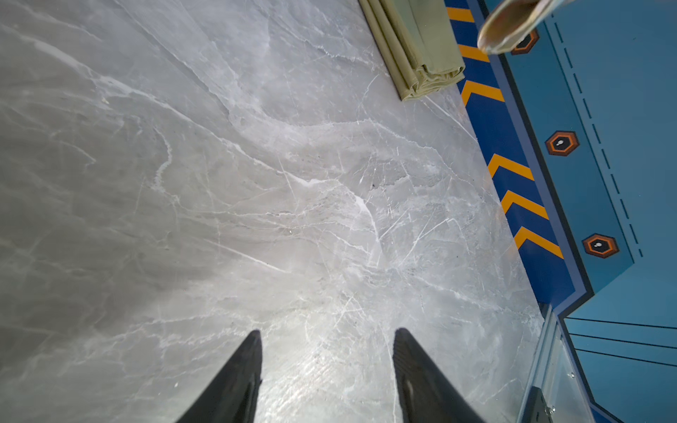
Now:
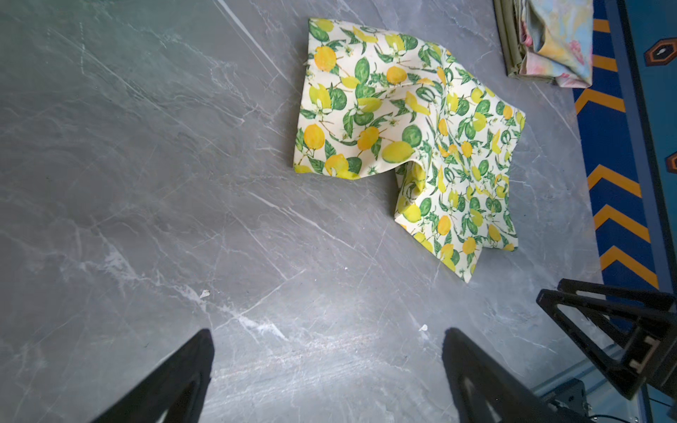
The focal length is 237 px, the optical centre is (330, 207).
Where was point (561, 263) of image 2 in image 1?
[495, 280]
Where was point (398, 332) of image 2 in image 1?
out of view
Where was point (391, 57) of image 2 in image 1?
moved
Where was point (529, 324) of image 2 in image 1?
[491, 375]
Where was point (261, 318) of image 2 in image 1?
out of view
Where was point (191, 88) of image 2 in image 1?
out of view
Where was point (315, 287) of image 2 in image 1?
out of view
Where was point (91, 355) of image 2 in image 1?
out of view
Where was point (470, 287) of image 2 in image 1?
hidden
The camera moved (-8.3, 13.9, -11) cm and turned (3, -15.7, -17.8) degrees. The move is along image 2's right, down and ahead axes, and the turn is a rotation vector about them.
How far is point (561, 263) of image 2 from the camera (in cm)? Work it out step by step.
In image 1: (495, 280)
Lens distortion: small
With the camera's turn undone = (495, 280) rotated by (-3, 15.7, 17.8) degrees = (577, 389)
Disparity in y = 389 − 263 = 126 px
Pixels from centre = 389 − 207 = 182 px
Depth = (focal length × move down − pixels from centre × move ahead) / disparity = (237 × 13.9 − 182 × (-11)) / 126 = (3294.3 − (-2002)) / 126 = 5296.3 / 126 = 42.0 cm
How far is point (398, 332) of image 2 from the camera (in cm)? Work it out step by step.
In image 1: out of view, so can't triangulate
Estimated depth ≈ 27.5 cm
